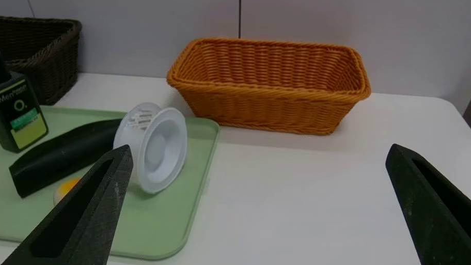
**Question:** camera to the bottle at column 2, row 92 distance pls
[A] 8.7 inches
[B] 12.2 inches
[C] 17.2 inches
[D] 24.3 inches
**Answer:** C

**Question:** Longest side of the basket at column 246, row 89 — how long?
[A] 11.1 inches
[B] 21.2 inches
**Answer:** A

